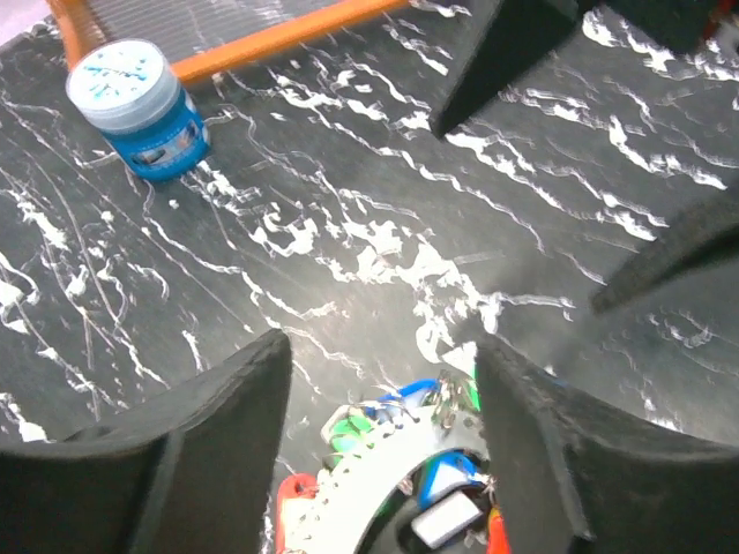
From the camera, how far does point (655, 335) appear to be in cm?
26.6

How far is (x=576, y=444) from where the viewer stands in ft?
0.251

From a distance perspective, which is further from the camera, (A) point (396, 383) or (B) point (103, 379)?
(B) point (103, 379)

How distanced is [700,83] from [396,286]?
26.7 cm

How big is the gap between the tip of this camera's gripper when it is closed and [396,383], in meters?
0.130

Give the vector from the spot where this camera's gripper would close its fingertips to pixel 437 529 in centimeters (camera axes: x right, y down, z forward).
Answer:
(2.8, 9.7, 7.8)

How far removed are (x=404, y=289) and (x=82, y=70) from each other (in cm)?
25.0

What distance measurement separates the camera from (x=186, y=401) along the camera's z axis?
0.300 ft

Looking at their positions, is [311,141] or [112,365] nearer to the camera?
[112,365]

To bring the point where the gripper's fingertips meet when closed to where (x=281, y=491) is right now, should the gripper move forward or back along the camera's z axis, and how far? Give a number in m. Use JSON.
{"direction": "forward", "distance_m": 0.100}

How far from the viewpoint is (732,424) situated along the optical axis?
0.239 m

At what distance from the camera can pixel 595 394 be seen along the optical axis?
0.256m

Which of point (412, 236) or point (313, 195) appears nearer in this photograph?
point (412, 236)

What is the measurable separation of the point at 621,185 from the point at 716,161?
6.5 centimetres

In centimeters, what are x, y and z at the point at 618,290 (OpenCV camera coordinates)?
(6.7, 0.4, 13.2)

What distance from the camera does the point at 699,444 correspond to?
0.067m

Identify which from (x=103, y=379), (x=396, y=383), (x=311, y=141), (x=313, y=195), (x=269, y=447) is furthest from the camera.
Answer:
(x=311, y=141)

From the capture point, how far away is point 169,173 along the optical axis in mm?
360

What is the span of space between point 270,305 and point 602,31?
330mm

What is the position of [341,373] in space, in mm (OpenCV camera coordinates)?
(-15, 54, 280)

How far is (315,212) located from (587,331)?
184 mm

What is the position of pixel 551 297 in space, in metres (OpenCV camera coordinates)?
(0.105, 0.012, 0.284)

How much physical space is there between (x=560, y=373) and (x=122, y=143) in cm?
30.7

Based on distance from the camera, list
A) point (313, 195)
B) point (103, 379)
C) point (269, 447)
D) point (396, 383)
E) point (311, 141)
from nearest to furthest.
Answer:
point (269, 447) < point (396, 383) < point (103, 379) < point (313, 195) < point (311, 141)

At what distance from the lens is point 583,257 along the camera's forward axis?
293mm

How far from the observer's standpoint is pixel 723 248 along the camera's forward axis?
5.18 inches

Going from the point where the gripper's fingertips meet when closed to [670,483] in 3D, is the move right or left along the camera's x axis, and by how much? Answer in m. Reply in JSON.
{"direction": "right", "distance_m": 0.028}
